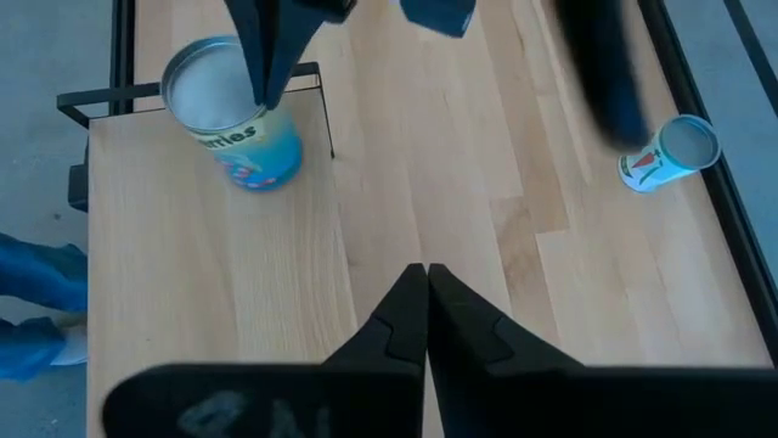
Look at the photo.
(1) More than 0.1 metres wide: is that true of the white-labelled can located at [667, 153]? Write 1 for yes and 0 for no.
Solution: 0
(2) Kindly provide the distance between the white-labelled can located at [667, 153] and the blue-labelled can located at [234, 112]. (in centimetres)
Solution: 44.6
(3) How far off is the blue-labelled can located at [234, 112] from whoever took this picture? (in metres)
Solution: 0.238
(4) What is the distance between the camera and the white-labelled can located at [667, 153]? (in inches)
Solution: 16.9
